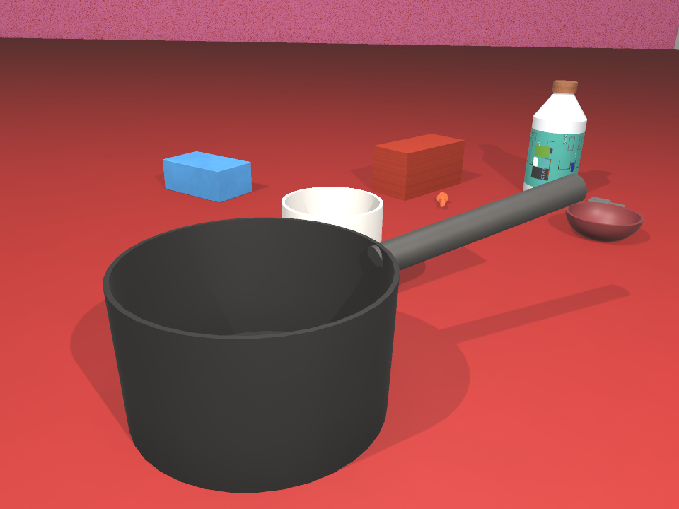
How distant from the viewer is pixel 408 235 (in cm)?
39.2

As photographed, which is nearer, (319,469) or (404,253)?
(319,469)

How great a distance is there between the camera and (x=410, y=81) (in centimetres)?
202.5

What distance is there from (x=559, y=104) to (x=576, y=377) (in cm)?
46.2

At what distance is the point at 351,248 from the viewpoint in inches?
16.16

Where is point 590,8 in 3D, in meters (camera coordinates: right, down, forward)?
(1.645, -1.612, 3.905)

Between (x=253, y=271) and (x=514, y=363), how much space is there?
0.202m

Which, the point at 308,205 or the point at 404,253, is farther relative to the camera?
the point at 308,205

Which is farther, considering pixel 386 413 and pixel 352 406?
pixel 386 413

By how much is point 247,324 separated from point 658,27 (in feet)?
14.530

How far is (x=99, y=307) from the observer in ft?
1.638

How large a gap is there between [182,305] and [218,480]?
0.146 metres

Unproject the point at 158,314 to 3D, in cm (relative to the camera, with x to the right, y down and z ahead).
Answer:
(-12.3, 4.1, 40.5)

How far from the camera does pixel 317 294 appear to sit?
17.36 inches

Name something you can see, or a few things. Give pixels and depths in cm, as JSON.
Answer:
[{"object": "box", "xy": [207, 176], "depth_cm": 76.1}, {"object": "block", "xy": [417, 165], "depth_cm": 78.5}]

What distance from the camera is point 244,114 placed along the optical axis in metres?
1.366

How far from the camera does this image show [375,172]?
81.1 centimetres

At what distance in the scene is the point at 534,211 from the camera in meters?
0.420
